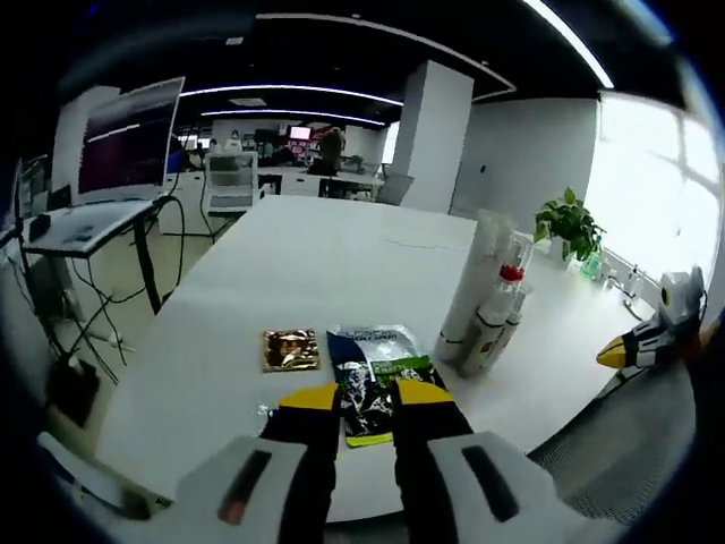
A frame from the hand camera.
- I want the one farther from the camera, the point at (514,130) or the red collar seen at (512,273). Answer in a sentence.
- My answer is the point at (514,130).
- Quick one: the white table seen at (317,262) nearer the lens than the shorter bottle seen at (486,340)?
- Nope.
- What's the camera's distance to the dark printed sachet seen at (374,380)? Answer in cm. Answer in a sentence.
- It's roughly 23.4 centimeters from the lens.
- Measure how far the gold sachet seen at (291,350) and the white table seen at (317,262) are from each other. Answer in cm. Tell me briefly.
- ~24.8 centimeters
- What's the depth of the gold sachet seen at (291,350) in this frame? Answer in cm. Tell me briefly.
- About 25.2 centimeters.
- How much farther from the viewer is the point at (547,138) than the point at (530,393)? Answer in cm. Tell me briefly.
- 176.2 centimeters behind.
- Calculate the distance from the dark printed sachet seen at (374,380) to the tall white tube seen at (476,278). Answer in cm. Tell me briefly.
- About 14.8 centimeters apart.
